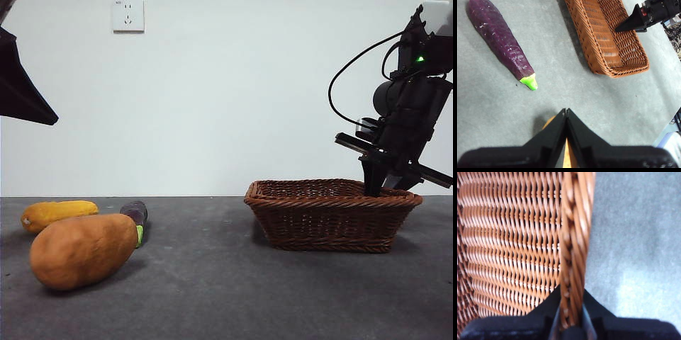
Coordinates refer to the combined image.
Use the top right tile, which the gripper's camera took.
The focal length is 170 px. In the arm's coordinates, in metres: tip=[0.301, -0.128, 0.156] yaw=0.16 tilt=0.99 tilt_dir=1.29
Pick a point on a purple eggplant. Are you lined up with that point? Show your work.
Purple eggplant: at (501, 39)
Where the gripper would land if lowered vertically: (511, 139)
Gap right in the image ≈ -0.047 m
Gap up in the image ≈ 0.133 m
Image right, in the arm's axes = (cos(yaw), sin(yaw)) = (cos(0.16), sin(0.16)) = (0.987, 0.159)
Image up, in the arm's axes = (-sin(yaw), cos(yaw)) = (-0.159, 0.987)
Move = gap right × image right + gap up × image up = -0.047 × (0.987, 0.159) + 0.133 × (-0.159, 0.987) = (-0.068, 0.124) m
Target = tip + move = (0.301, -0.128) + (-0.068, 0.124) = (0.233, -0.004) m
Distance to move = √((-0.068)² + 0.124²) = 0.141 m
Lined up (within 0.02 m)? 0.141 ≥ 0.02, so no
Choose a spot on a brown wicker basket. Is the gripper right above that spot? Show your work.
Brown wicker basket: at (607, 35)
Where the gripper would land if lowered vertically: (511, 139)
Gap right in the image ≈ 0.228 m
Gap up in the image ≈ 0.304 m
Image right, in the arm's axes = (cos(yaw), sin(yaw)) = (cos(0.16), sin(0.16)) = (0.987, 0.159)
Image up, in the arm's axes = (-sin(yaw), cos(yaw)) = (-0.159, 0.987)
Move = gap right × image right + gap up × image up = 0.228 × (0.987, 0.159) + 0.304 × (-0.159, 0.987) = (0.177, 0.336) m
Target = tip + move = (0.301, -0.128) + (0.177, 0.336) = (0.478, 0.208) m
Distance to move = √(0.177² + 0.336²) = 0.380 m
Lined up (within 0.02 m)? 0.380 ≥ 0.02, so no
